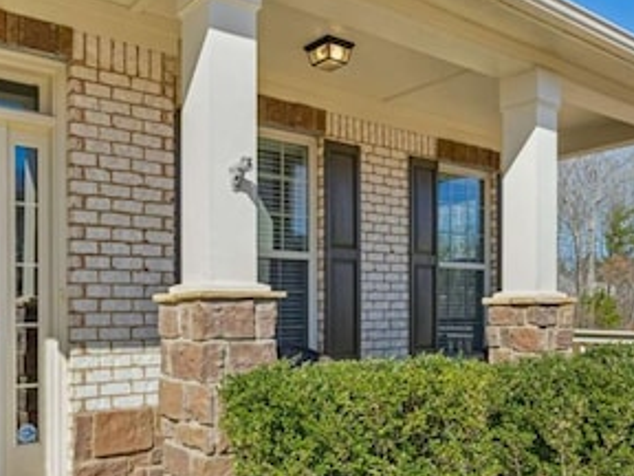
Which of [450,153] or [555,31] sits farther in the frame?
[450,153]

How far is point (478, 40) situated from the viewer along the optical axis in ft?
13.6

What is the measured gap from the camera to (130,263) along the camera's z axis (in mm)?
3613

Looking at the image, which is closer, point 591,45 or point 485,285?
point 591,45

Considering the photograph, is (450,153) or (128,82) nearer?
(128,82)

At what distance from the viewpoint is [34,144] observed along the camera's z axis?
3505 millimetres

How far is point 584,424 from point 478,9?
2368 millimetres

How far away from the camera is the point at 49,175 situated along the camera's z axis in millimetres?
3515

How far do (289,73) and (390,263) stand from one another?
1.83 m

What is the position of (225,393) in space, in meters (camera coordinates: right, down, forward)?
(-0.36, 0.61, 2.42)

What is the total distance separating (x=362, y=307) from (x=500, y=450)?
100 inches

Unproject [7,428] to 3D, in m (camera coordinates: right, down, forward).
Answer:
(-1.67, 1.02, 3.22)

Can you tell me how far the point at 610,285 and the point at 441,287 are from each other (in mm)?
15779

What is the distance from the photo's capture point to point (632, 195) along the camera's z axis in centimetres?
2172

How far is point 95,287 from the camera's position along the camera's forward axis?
3.46 meters

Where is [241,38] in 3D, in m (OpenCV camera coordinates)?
(-0.34, -0.85, 2.90)

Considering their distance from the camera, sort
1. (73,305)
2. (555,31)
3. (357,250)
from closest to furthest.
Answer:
1. (73,305)
2. (555,31)
3. (357,250)

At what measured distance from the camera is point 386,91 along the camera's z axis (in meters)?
5.20

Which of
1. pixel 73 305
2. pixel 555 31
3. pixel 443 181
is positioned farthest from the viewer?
pixel 443 181

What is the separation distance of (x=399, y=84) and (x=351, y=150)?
0.64 meters

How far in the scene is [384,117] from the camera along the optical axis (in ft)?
18.4

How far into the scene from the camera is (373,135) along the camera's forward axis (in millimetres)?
5567

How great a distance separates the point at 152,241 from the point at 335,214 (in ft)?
6.11
